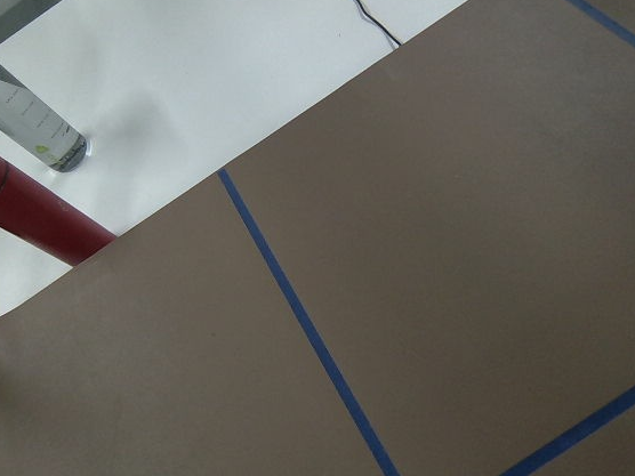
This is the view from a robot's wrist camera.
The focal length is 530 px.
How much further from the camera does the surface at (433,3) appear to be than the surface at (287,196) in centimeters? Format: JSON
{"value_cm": 19.0}
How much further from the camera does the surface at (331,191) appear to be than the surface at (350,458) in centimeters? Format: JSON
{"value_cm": 11.4}
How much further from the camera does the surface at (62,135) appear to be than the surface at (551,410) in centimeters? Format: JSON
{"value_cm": 38.5}
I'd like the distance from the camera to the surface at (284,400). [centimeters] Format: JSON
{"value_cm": 45.7}
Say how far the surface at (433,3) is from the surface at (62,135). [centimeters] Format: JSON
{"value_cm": 56.3}
